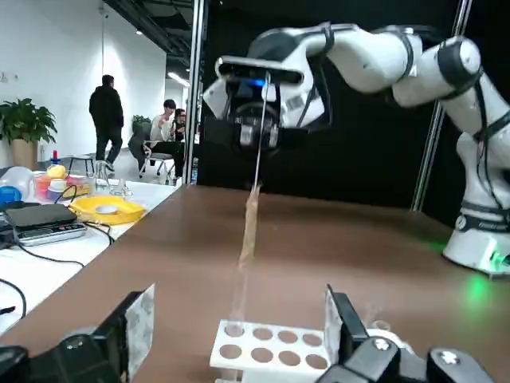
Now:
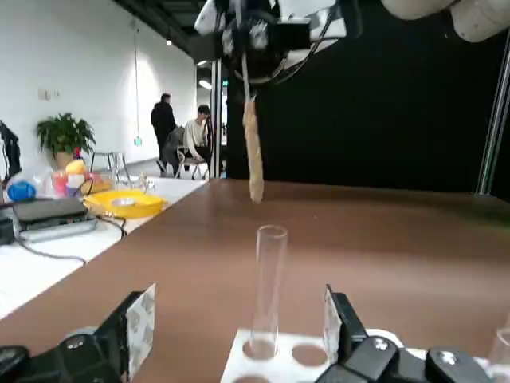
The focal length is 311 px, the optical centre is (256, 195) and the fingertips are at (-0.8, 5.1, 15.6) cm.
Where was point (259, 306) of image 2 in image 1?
[234, 307]
